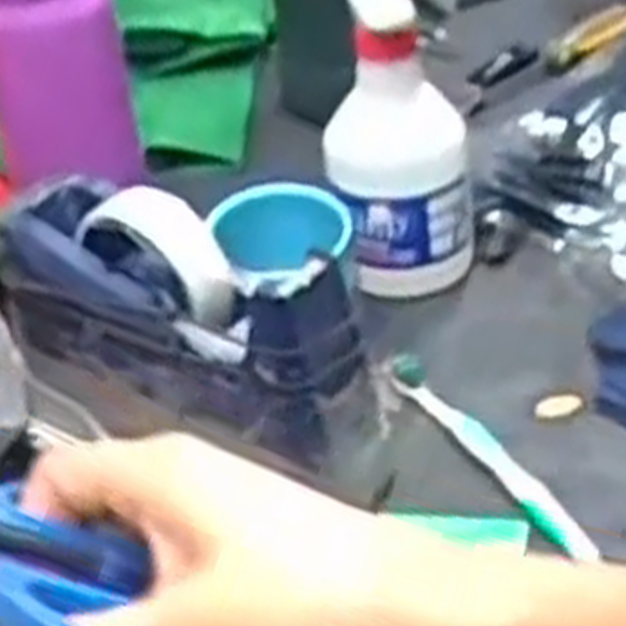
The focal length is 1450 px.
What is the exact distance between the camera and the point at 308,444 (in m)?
0.641

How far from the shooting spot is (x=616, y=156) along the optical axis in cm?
85.3

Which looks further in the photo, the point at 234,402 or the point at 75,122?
the point at 75,122

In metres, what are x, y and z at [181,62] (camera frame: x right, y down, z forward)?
(-0.098, -0.187, 1.089)

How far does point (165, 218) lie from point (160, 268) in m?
0.025

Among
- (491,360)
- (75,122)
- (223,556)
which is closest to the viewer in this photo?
(223,556)

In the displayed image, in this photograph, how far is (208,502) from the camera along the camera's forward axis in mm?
368

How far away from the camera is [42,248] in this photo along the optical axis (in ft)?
2.271

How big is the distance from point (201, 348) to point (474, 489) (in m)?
0.140

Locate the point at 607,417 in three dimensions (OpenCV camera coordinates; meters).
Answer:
(0.144, 0.051, 0.703)

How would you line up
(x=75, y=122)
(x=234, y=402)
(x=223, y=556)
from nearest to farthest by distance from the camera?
(x=223, y=556) < (x=234, y=402) < (x=75, y=122)

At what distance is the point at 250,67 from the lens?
1059 millimetres

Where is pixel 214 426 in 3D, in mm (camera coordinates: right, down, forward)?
(-45, 52, 662)

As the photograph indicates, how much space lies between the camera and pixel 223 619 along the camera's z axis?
1.165 ft

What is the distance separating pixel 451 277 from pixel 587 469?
0.173m

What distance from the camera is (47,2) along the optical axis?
777 mm

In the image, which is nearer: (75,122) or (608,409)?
(608,409)

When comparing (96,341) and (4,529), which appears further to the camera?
(96,341)

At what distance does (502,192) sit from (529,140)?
4.2 centimetres

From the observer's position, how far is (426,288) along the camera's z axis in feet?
2.630

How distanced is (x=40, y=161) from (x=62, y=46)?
80mm

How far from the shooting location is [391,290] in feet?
2.628

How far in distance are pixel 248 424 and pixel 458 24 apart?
1.886 feet
